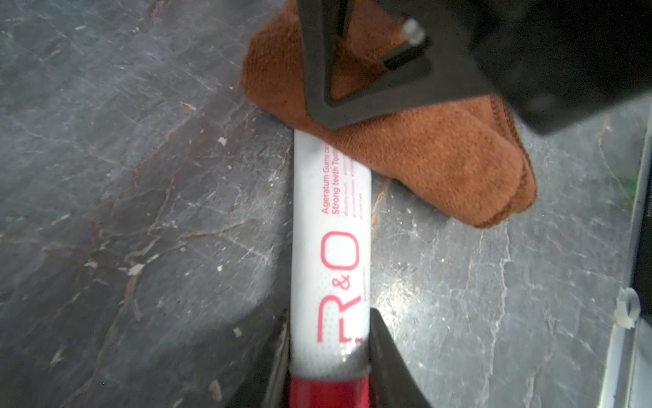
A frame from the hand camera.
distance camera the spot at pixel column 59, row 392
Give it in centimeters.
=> ~7.6 cm.
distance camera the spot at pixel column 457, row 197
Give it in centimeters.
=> ~10.9 cm.
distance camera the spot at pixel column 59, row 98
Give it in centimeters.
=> ~10.4 cm.
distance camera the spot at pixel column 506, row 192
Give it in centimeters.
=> ~10.5 cm.
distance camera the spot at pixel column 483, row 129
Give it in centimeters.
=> ~10.2 cm.
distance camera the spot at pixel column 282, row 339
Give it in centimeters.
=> ~7.7 cm.
